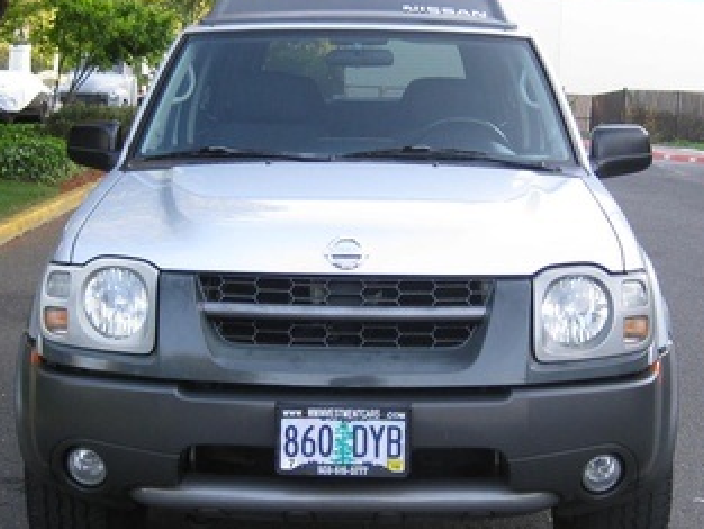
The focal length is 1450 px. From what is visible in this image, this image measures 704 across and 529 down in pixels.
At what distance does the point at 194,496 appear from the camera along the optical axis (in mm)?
3974

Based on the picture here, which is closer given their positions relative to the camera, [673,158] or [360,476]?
[360,476]

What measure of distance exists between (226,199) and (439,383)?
101cm

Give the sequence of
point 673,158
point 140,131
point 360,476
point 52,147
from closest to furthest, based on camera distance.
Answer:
point 360,476, point 140,131, point 52,147, point 673,158

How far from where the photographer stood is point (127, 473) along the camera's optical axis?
13.2 ft

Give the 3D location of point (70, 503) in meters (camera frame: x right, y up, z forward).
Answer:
(-0.85, -0.72, 4.39)

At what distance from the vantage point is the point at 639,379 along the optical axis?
13.4ft

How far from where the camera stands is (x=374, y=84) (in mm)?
5617

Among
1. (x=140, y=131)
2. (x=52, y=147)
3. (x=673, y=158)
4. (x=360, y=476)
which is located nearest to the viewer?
(x=360, y=476)

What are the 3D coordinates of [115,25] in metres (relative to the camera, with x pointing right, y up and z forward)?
(-4.09, 4.13, 25.23)

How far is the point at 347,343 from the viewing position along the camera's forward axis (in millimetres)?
4036

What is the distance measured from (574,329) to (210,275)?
1.03 m

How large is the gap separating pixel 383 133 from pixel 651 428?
5.89 feet

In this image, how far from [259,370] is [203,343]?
0.57ft

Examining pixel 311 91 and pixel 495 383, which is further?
pixel 311 91

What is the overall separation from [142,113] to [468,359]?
2.11m

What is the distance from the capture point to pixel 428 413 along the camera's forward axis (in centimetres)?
390

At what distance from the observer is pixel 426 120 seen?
18.0 feet

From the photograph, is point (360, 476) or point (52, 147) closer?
point (360, 476)

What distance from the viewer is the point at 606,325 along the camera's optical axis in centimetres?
407

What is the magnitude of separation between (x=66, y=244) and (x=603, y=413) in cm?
163

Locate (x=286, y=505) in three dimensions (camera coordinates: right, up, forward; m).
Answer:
(-0.18, -0.65, 3.91)

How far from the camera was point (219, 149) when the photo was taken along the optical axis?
5262 millimetres
